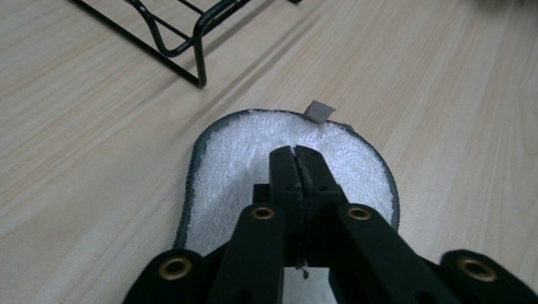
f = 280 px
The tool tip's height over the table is 1.0 inches.
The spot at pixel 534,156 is 0.0 inches above the table.
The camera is 5.0 inches above the table.
